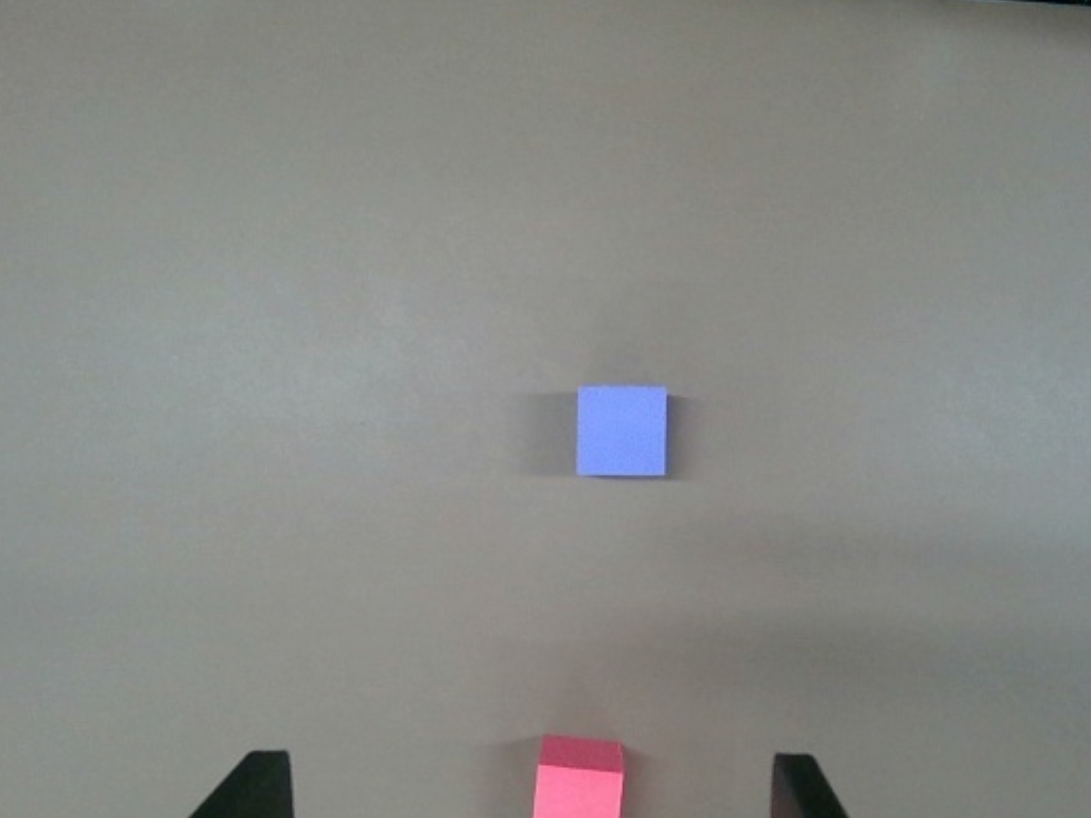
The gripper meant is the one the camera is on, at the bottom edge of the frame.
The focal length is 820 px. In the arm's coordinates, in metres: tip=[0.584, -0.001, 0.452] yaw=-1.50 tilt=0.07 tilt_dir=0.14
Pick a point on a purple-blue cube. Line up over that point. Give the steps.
Purple-blue cube: pixel (619, 434)
Going straight down, the gripper lands at: (573, 562)
Error right in the picture ≈ 0.034 m
Error up in the picture ≈ 0.093 m
Picture right, in the arm's axes = (cos(yaw), sin(yaw)) = (cos(-1.50), sin(-1.50)) = (0.071, -0.997)
Picture up, in the arm's axes = (-sin(yaw), cos(yaw)) = (0.997, 0.071)
Move = error right × picture right + error up × picture up = 0.034 × (0.071, -0.997) + 0.093 × (0.997, 0.071) = (0.095, -0.027) m
Target = tip + move = (0.584, -0.001) + (0.095, -0.027) = (0.679, -0.028) m
Distance to move = √(0.095² + (-0.027)²) = 0.099 m
Lined up already (within 0.02 m)? 0.099 ≥ 0.02, so no
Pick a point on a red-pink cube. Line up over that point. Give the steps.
Red-pink cube: pixel (581, 800)
Going straight down, the gripper lands at: (573, 562)
Error right in the picture ≈ 0.004 m
Error up in the picture ≈ -0.163 m
Picture right, in the arm's axes = (cos(yaw), sin(yaw)) = (cos(-1.50), sin(-1.50)) = (0.071, -0.997)
Picture up, in the arm's axes = (-sin(yaw), cos(yaw)) = (0.997, 0.071)
Move = error right × picture right + error up × picture up = 0.004 × (0.071, -0.997) + (-0.163) × (0.997, 0.071) = (-0.162, -0.016) m
Target = tip + move = (0.584, -0.001) + (-0.162, -0.016) = (0.422, -0.017) m
Distance to move = √((-0.162)² + (-0.016)²) = 0.163 m
Lined up already (within 0.02 m)? 0.163 ≥ 0.02, so no
